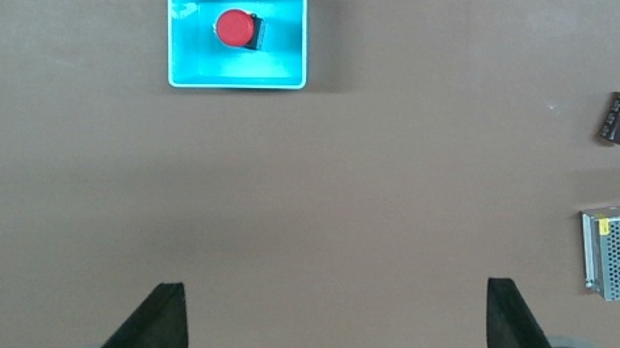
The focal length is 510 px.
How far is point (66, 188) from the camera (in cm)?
60.4
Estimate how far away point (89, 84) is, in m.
0.60
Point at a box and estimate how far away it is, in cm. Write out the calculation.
Position in the image: (237, 79)
Edges: (168, 36), (306, 36)
Size in pixels = 306 - 168 = 138 px
True size ≈ 15.1 cm
Depth = focal length · true size / size in pixels = 510 · 15.1 / 138 = 55.8 cm
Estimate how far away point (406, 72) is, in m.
0.60
